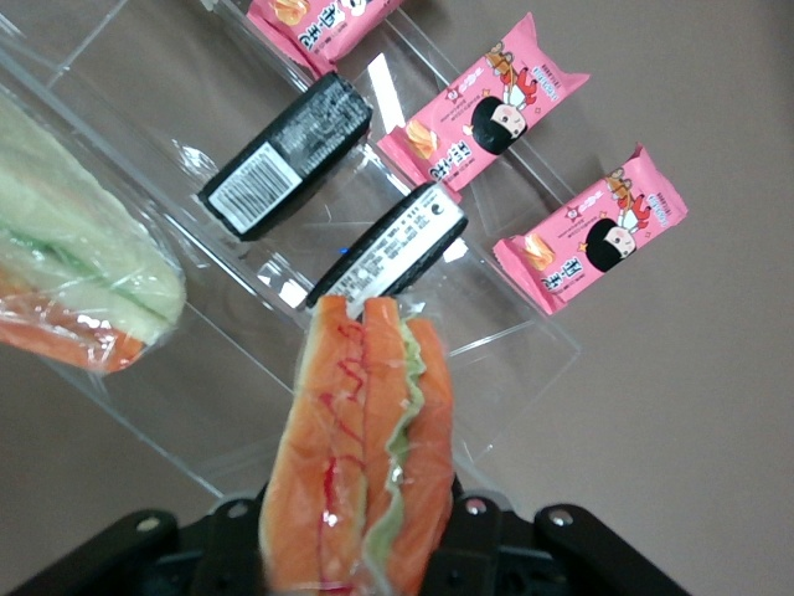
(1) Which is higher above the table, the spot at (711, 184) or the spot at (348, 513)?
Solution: the spot at (348, 513)
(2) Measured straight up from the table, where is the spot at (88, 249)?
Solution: 18.5 cm
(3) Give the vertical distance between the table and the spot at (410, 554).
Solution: 24.9 cm
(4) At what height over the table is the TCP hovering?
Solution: 18.9 cm
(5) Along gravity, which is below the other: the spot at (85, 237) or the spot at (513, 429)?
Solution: the spot at (513, 429)
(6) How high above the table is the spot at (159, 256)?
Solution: 16.4 cm
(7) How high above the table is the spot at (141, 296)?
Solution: 17.1 cm
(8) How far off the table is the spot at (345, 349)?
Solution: 21.0 cm
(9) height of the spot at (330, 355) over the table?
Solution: 21.1 cm
